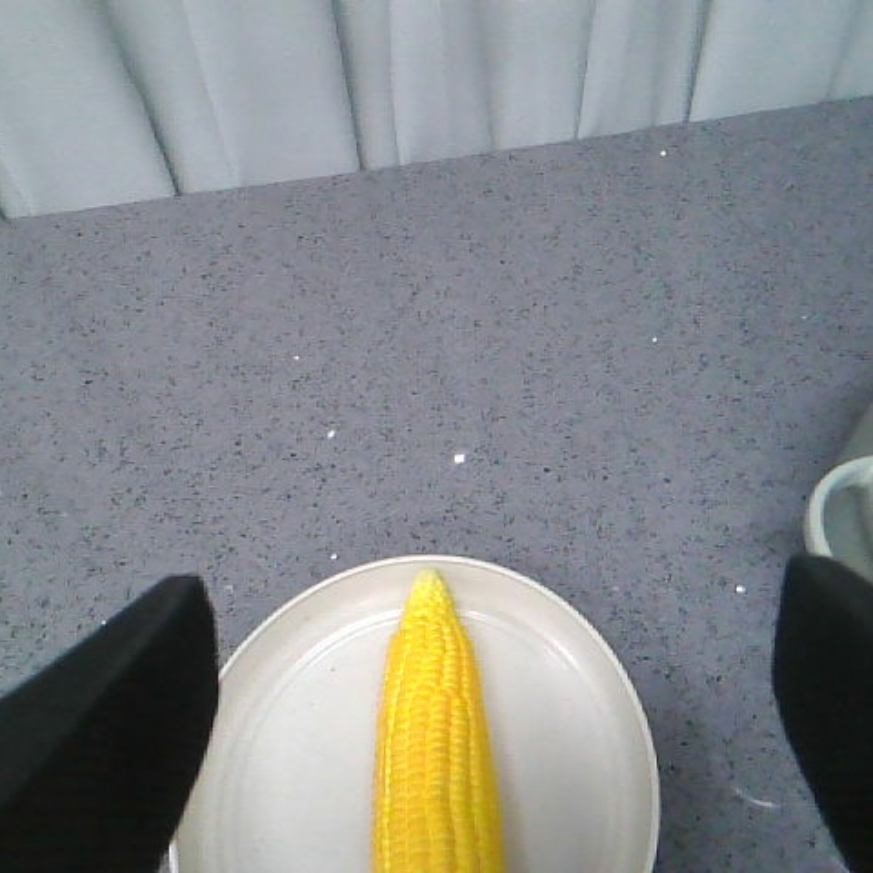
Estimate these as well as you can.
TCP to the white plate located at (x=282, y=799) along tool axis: 19cm
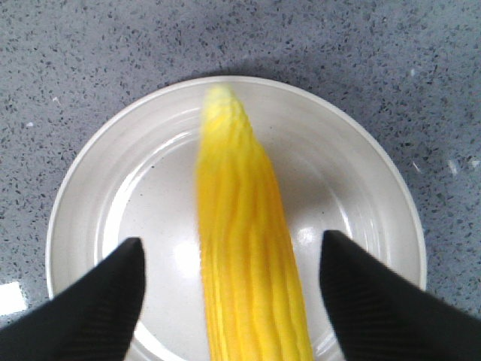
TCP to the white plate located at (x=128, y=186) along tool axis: 9cm
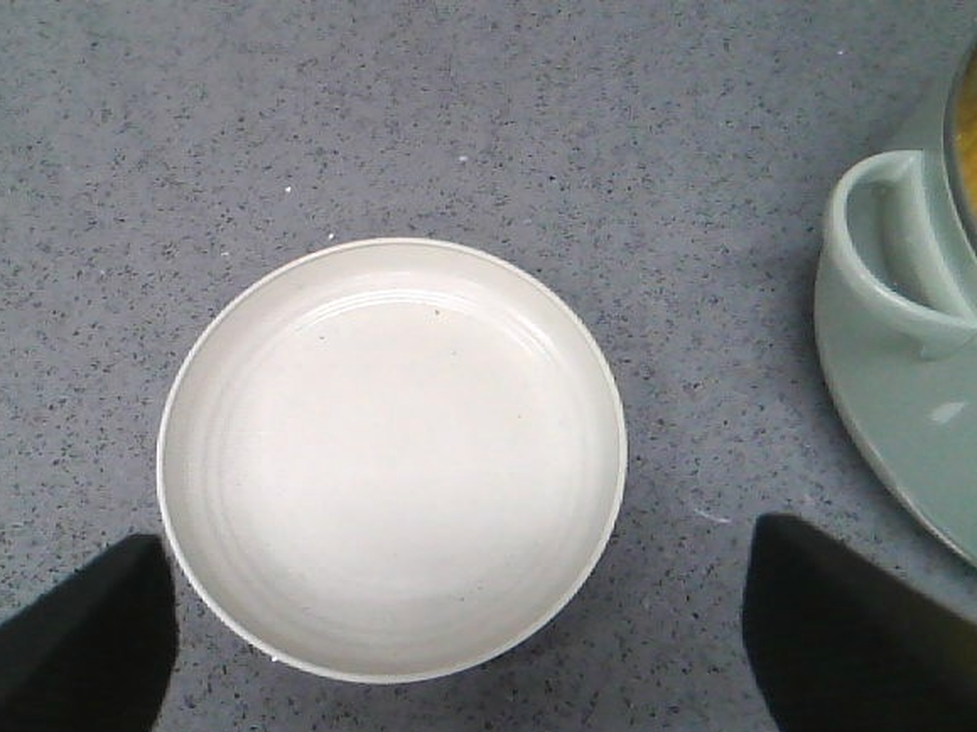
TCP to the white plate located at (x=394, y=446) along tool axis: 23cm
